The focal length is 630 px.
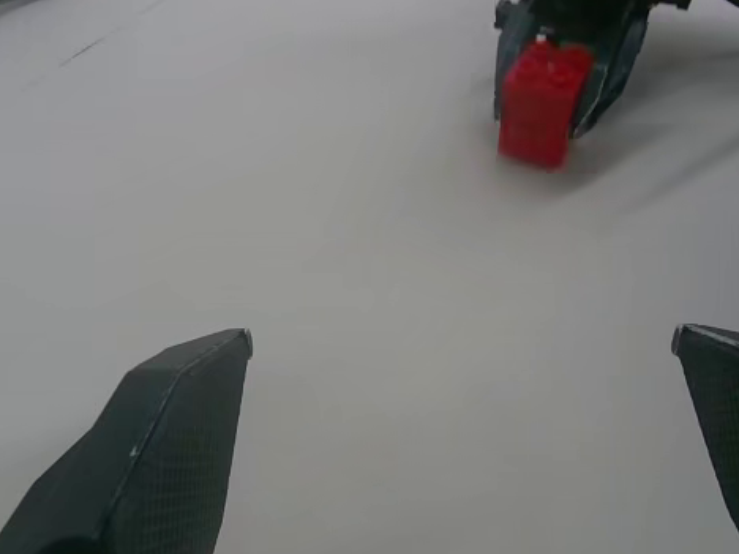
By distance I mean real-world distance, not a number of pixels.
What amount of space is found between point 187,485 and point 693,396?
0.244ft

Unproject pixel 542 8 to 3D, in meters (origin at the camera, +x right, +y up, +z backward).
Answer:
(0.081, 0.125, -0.291)

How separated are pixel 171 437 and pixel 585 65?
0.250m

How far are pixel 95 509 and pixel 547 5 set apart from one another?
0.297 m

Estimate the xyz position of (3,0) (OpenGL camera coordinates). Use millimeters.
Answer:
(-246, 186, -432)

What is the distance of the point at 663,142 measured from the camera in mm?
279

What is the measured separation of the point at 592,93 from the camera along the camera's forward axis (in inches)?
10.35

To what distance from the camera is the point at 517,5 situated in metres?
0.299

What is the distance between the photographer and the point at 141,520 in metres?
0.062

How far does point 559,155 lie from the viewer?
0.880 feet

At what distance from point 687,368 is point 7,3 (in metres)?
0.486

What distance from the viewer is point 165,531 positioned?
66 millimetres

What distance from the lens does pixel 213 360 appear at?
8.6 cm

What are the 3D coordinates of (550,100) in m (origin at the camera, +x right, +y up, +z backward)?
(0.075, 0.073, -0.257)

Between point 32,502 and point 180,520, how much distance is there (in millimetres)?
16

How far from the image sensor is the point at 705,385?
0.290 ft

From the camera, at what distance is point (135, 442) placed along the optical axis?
6.4cm
